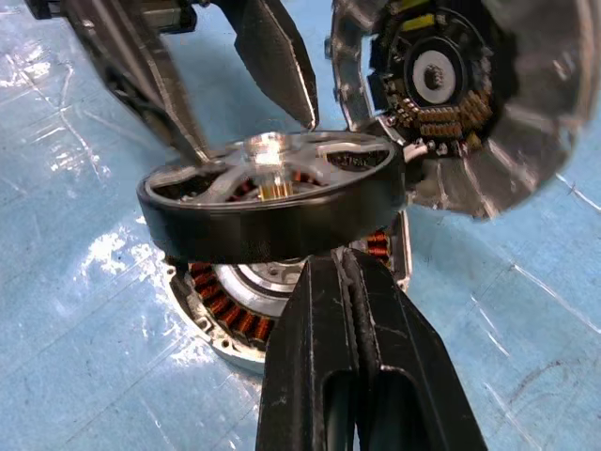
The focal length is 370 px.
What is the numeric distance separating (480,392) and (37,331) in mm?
178

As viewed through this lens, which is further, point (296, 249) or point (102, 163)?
point (102, 163)

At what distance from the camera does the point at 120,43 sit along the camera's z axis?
9.8cm

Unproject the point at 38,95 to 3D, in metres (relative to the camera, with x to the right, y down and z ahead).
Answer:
(-0.160, -0.082, 0.230)

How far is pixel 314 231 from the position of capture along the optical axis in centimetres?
7.6

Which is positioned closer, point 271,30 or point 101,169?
point 271,30

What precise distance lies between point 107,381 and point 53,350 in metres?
0.027

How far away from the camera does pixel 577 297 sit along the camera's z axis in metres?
0.161

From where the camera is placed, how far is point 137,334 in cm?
15.2

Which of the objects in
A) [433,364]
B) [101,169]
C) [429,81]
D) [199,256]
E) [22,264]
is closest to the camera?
[433,364]

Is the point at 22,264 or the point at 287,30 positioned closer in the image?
the point at 287,30

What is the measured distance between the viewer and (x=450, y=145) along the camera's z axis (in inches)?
4.66

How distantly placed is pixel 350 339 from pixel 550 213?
0.170 meters

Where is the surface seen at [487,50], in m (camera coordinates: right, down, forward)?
(0.050, -0.045, 0.094)

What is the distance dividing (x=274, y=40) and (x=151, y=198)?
0.248 ft

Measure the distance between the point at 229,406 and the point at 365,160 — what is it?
0.102m

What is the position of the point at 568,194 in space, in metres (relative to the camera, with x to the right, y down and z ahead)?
(0.143, -0.017, 0.191)

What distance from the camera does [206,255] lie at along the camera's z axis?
0.275 feet

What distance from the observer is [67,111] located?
0.729 ft

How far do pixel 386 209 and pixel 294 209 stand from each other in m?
0.025

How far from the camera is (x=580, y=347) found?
0.149 m

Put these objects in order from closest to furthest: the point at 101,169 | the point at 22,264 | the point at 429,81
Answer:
1. the point at 429,81
2. the point at 22,264
3. the point at 101,169

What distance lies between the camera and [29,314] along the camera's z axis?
156 mm
